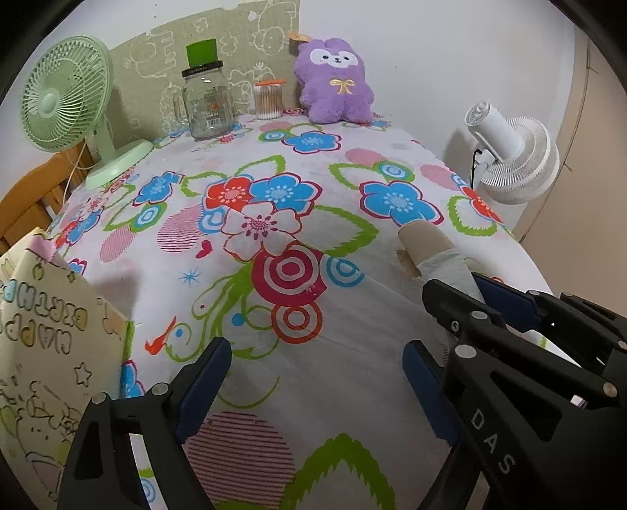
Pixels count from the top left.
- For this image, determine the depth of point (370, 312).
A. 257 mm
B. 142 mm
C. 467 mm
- B
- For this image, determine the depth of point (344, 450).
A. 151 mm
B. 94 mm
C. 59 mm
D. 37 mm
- B
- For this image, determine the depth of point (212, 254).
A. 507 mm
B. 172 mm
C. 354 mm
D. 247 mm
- B
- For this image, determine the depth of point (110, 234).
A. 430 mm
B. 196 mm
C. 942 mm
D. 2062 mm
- B
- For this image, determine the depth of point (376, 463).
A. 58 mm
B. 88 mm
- B
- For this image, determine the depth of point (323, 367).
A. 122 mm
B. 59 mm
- A
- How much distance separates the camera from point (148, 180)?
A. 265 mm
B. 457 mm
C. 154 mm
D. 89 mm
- A
